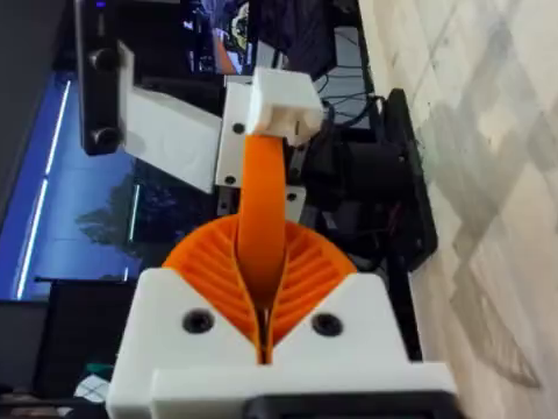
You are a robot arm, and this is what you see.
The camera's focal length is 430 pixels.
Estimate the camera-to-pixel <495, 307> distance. ~0.31 m
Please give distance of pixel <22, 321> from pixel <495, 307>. ~2.07 m
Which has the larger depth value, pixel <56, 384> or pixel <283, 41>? pixel <283, 41>
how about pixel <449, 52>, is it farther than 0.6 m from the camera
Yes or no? no
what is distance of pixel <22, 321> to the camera ~1.85 m
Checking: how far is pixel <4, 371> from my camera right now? ~1.74 m
